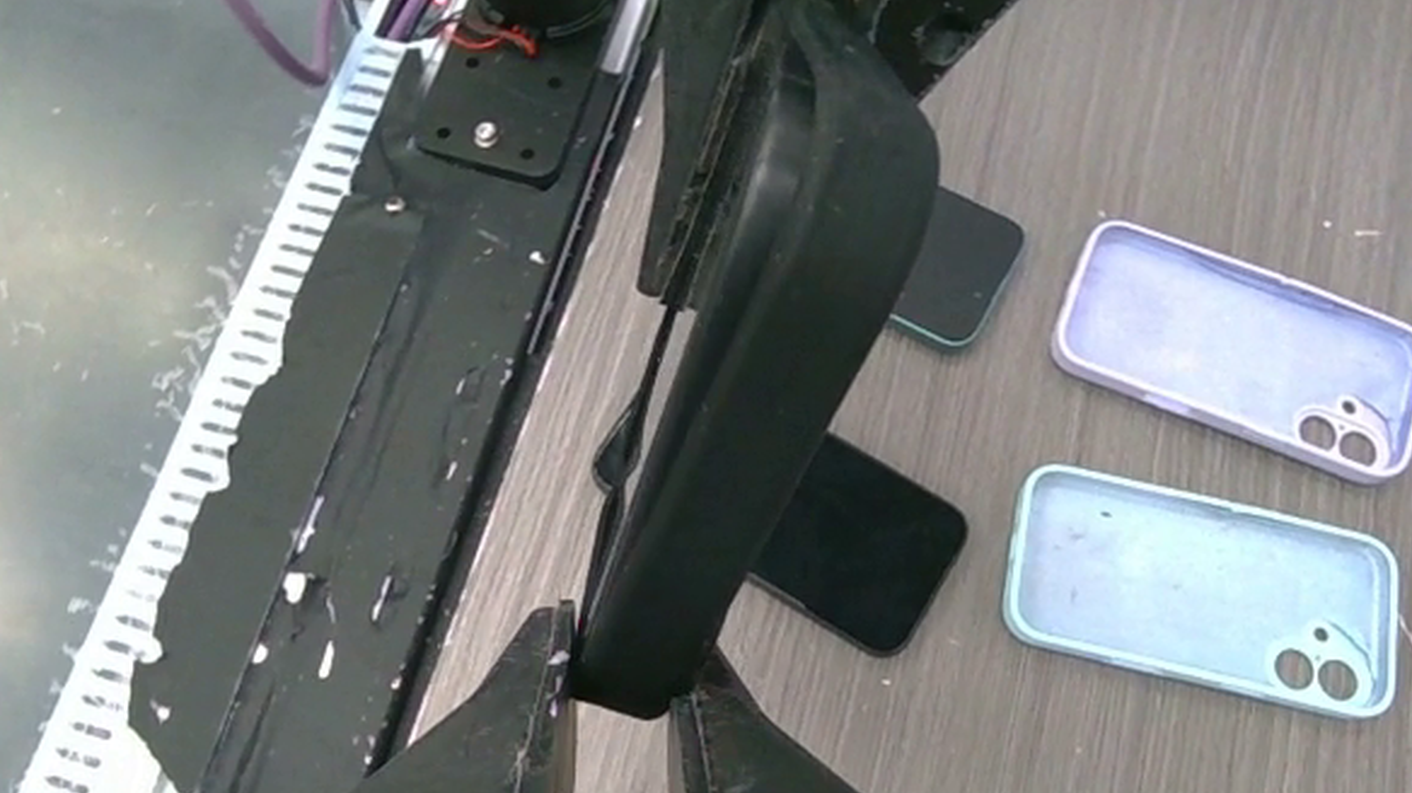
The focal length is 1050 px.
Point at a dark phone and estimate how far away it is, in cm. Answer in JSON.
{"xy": [864, 540], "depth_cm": 42.4}
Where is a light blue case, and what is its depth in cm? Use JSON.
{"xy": [1214, 593], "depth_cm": 42.0}
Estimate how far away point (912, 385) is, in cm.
44.8
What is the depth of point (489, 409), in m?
0.446
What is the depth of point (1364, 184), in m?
0.474
